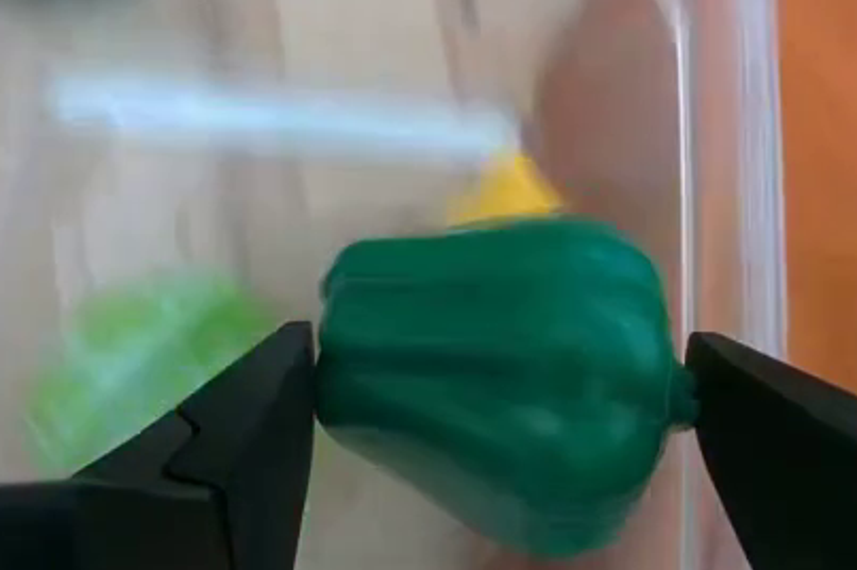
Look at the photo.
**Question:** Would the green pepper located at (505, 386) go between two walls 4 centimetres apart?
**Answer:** no

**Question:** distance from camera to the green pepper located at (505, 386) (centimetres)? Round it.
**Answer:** about 9 centimetres

